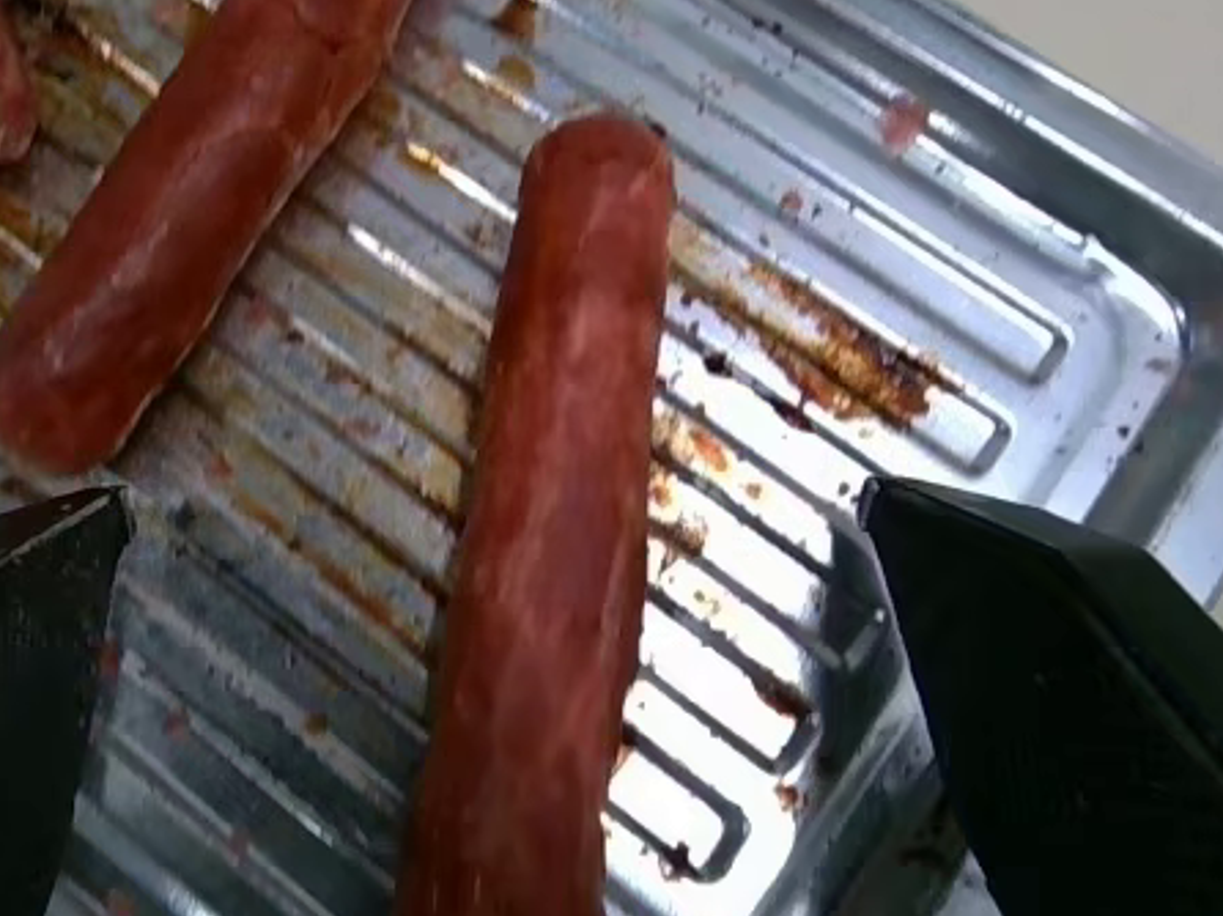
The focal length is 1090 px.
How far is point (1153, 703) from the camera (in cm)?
6.3
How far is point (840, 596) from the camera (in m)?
0.11
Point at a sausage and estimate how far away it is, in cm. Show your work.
Location: (289, 56)
Opposite edges: (170, 76), (308, 166)
Apparent span = sqrt((308 - 170)**2 + (166 - 76)**2) = 165 px
Actual span ~ 1.8 cm
Depth = focal length * actual span / apparent span = 1090 * 1.8 / 165 = 11.9 cm
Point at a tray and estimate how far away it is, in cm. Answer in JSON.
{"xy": [1037, 305], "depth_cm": 12.5}
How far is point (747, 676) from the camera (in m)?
0.11
